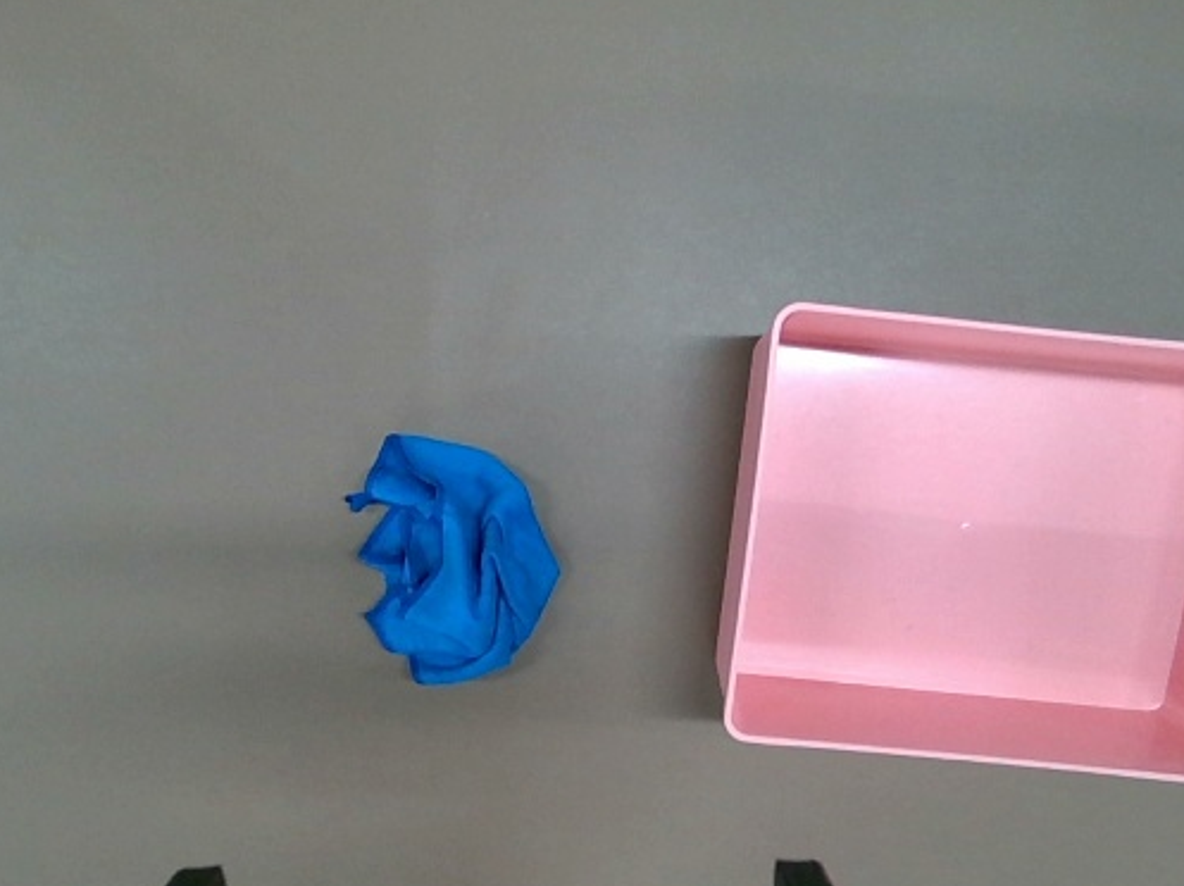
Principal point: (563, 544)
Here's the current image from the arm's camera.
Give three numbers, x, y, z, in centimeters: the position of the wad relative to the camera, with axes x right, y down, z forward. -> (-6.6, 0.9, 57.1)
